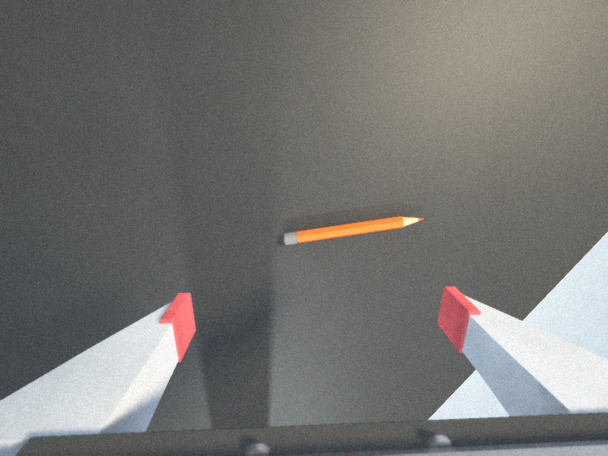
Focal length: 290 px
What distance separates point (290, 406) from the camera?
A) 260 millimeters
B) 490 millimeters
A
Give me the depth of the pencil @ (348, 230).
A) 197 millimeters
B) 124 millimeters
A
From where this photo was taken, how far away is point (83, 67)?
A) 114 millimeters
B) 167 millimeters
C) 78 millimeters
B
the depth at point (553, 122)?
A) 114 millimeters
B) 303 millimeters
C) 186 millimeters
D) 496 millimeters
C
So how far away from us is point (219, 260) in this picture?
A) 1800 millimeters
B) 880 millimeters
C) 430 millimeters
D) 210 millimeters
D
